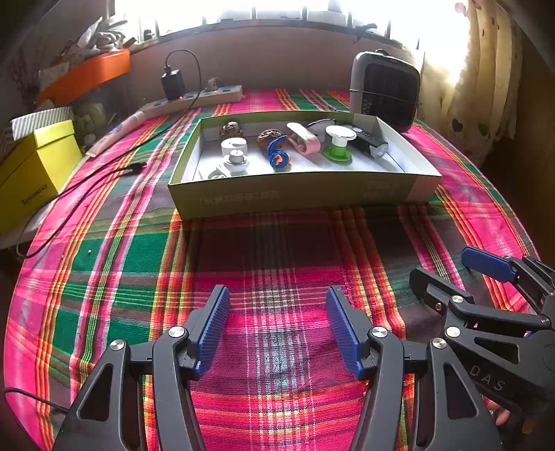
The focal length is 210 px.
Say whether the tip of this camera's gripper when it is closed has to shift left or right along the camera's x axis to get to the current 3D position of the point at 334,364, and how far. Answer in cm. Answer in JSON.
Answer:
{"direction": "right", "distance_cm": 3.1}

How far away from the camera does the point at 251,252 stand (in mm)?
145

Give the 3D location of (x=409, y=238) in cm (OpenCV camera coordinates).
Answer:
(10.9, 0.2, 15.4)

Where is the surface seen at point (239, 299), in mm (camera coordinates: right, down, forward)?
(-23, 38, 124)

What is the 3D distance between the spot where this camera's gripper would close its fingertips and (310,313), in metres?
0.03

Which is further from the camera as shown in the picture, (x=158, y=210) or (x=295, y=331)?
(x=158, y=210)

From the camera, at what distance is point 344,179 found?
14.9 centimetres

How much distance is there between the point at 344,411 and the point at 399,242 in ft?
0.42

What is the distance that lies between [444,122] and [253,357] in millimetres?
885

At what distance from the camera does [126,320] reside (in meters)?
0.11

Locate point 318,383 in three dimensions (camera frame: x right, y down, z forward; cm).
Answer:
(2.1, 7.8, 9.2)

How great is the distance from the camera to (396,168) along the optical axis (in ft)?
0.71

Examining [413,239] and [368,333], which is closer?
[368,333]

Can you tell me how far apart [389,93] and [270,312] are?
1.110ft

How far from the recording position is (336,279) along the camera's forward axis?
0.13m

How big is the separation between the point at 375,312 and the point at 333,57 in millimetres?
651

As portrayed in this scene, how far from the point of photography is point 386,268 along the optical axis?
13.6 centimetres

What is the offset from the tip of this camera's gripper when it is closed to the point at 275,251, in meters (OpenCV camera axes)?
(-0.001, -0.024, 0.015)

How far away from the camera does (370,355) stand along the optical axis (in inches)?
2.59

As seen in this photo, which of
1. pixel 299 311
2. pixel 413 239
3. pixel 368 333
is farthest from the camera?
pixel 413 239

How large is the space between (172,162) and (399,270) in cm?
25.7

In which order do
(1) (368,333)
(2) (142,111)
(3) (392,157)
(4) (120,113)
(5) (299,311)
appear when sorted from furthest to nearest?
(4) (120,113), (2) (142,111), (3) (392,157), (5) (299,311), (1) (368,333)

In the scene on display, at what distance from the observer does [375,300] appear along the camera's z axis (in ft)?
0.40

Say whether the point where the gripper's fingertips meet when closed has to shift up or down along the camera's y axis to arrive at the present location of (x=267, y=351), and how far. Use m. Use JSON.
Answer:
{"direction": "down", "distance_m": 0.028}

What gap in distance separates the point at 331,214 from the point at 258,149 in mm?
123

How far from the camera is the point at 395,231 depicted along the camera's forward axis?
0.16m

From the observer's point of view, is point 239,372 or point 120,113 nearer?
point 239,372
